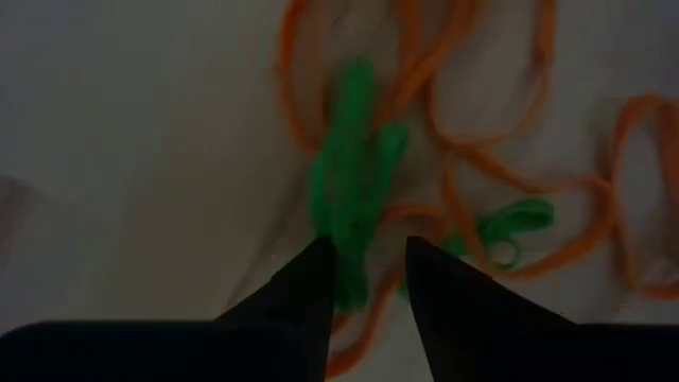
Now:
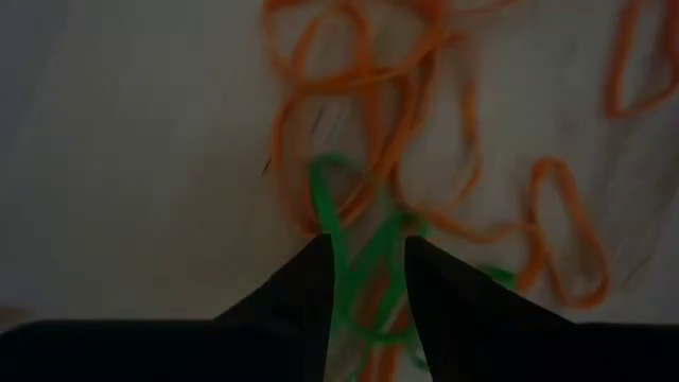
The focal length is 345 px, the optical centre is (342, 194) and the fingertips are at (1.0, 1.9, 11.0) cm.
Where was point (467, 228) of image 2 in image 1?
[516, 173]
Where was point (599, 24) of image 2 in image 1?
out of view
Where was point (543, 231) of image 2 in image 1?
[620, 190]
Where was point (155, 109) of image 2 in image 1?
out of view
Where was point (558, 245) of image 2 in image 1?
[638, 209]
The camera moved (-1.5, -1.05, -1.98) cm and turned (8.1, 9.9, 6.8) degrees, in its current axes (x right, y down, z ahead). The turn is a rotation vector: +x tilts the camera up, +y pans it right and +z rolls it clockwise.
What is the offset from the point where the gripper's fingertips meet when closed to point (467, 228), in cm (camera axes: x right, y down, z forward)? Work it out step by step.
Same point in image 1: (516, 173)
Lens distortion: small
Corrected for the turn = (516, 173) rotated by (-8.1, -9.9, -6.8) degrees = (446, 206)
Shift in y = 206 − 228 = -22 px
Pixels from centre = 206 − 194 = 12 px
Depth = (focal length × move down − pixels from centre × move ahead) ÷ shift = (345 × (-1.05) − 12 × (-1.98)) ÷ (-22) = (-362.25 − (-23.76)) ÷ (-22) = -338.49 ÷ (-22) = 15.4 cm
Right of the camera = (x − centre x) × depth ÷ focal length = (467 − 342) × 15.4 ÷ 345 = 5.6 cm
Down from the camera = (y − centre y) × depth ÷ focal length = (228 − 194) × 15.4 ÷ 345 = 1.5 cm
From the fingertips = (right, down, depth) − fingertips = (5.6, 1.5, 15.4) − (1.0, 1.9, 11.0) = (4.6, -0.4, 4.4) cm
Is that point where the fingertips would close? no
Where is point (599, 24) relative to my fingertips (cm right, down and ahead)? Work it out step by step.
Same point in image 1: out of view, so can't triangulate
Depth ≈ 16.2 cm
Right of the camera ≈ 12.3 cm
Down from the camera ≈ -8.1 cm
From the fingertips = (right, down, depth) − fingertips = (12.3, -8.1, 16.2) − (1.0, 1.9, 11.0) = (11.3, -10.0, 5.2) cm
Is that point where the fingertips would close? no
